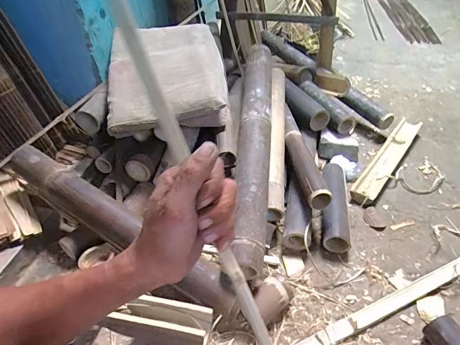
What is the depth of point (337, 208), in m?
0.838
